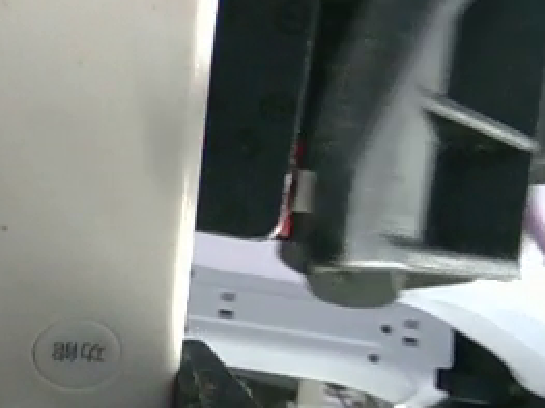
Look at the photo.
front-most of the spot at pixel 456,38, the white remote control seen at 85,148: The white remote control seen at 85,148
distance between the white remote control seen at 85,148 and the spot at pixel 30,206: 10 millimeters
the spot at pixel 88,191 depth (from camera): 107 millimeters
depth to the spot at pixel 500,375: 520 millimeters
